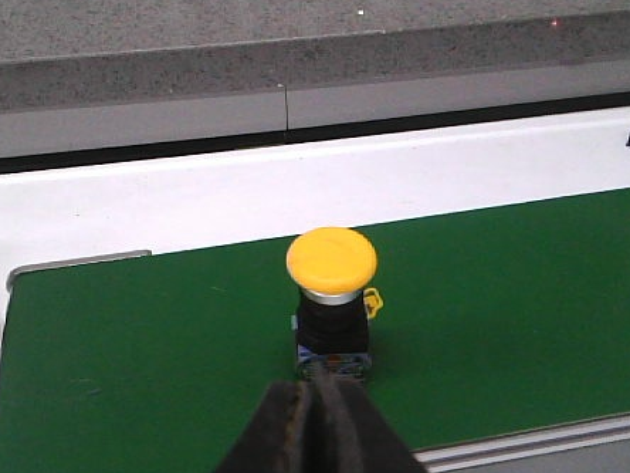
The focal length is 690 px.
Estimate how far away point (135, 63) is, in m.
0.51
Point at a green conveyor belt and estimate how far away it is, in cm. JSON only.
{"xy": [572, 308], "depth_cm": 36.7}
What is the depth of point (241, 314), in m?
0.37
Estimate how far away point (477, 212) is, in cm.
42.1
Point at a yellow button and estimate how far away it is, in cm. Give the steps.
Pixel: (329, 259)
Edges: (287, 261), (376, 261)
Apparent size = 376 − 287 = 89 px
Actual size ≈ 3.8 cm
Distance = focal length × actual size ÷ apparent size = 690 × 3.8 ÷ 89 = 29.5 cm
